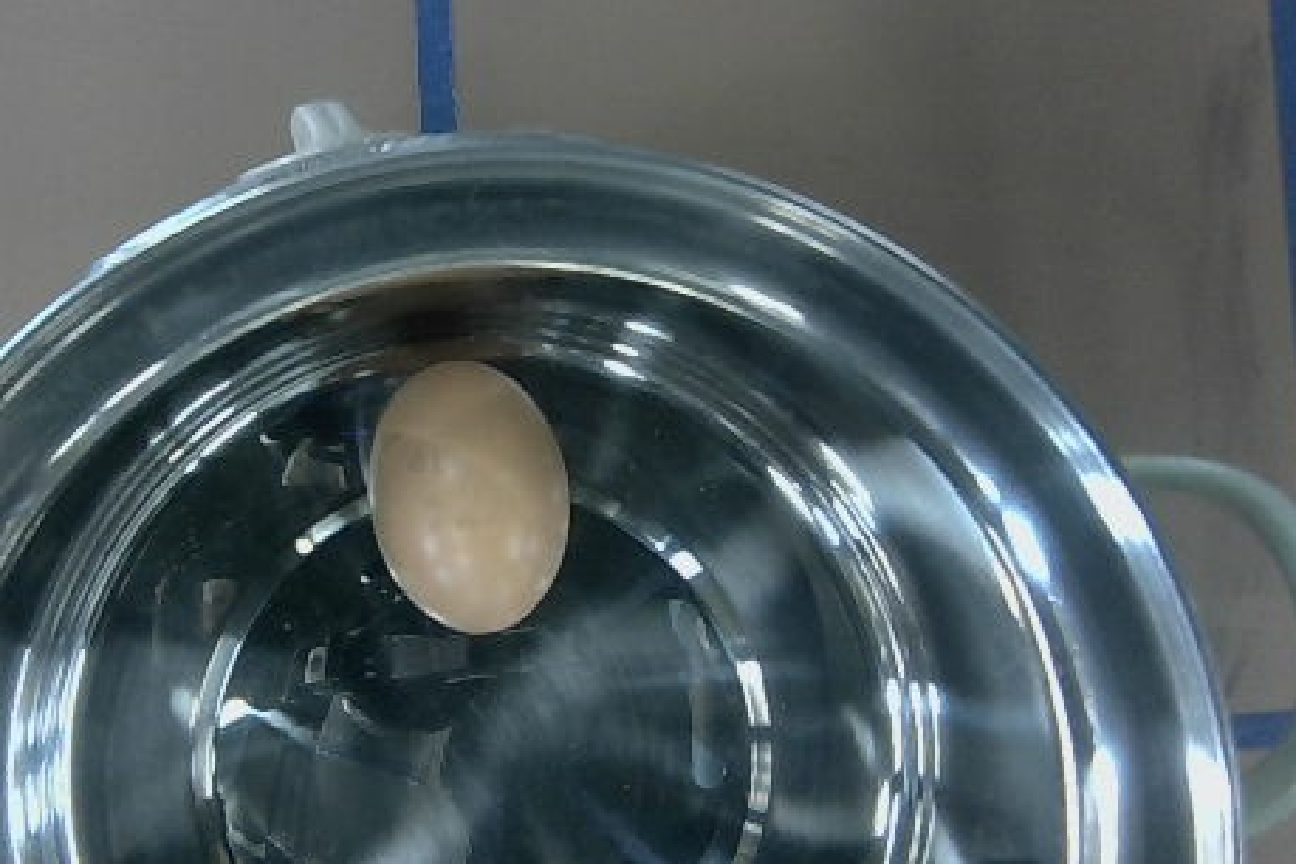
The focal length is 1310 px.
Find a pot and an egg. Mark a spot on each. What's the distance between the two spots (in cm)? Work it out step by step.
Pot: at (862, 648), depth ~ 28.4 cm
Egg: at (467, 464), depth ~ 27.3 cm
Gap in the image plane ~ 9.5 cm
Depth gap = 28.4 - 27.3 = 1.1 cm
Straight-line distance = sqrt(gap in the image plane**2 + depth gap**2) = sqrt(9.5**2 + 1.1**2) = 9.6 cm
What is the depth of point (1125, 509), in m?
0.220
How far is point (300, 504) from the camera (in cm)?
28.9
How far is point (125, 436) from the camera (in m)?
0.239
